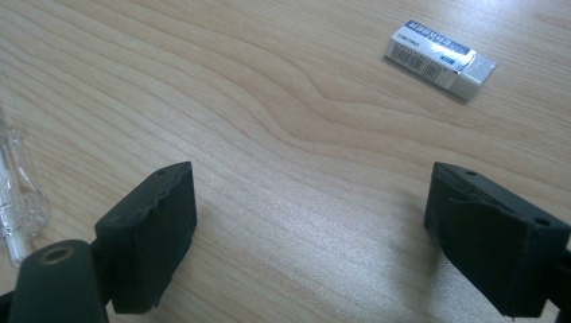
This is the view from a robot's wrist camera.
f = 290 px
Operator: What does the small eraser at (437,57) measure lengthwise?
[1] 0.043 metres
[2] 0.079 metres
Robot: 1
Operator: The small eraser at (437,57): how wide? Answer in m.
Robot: 0.019 metres.
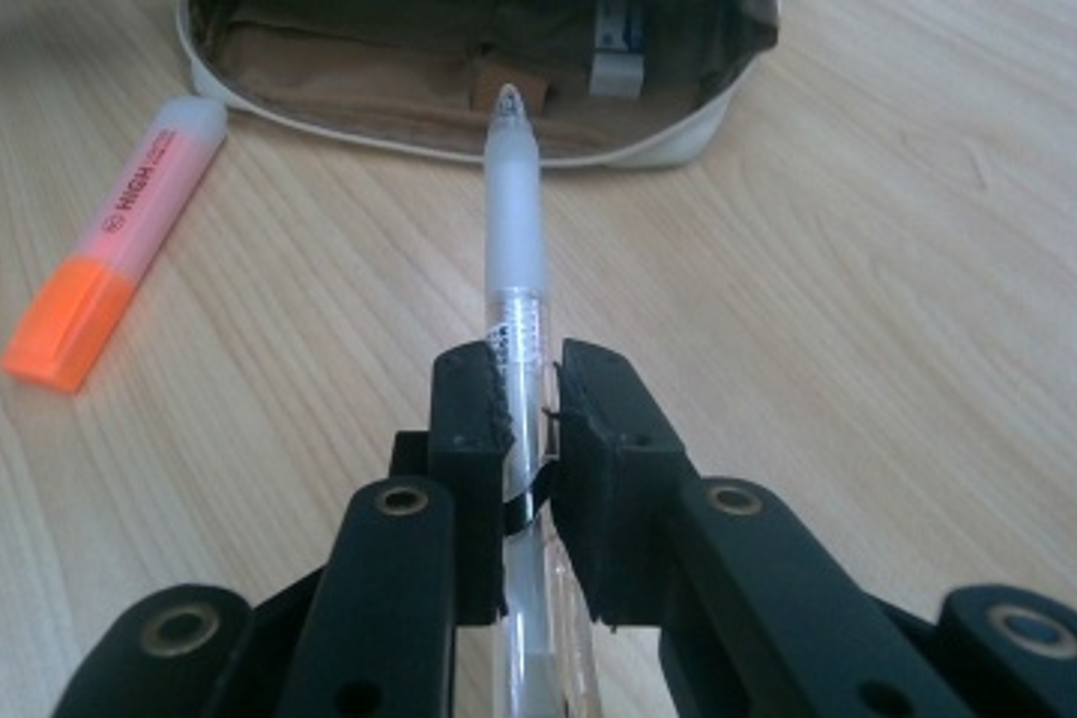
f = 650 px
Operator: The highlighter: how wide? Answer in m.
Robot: 0.022 metres.
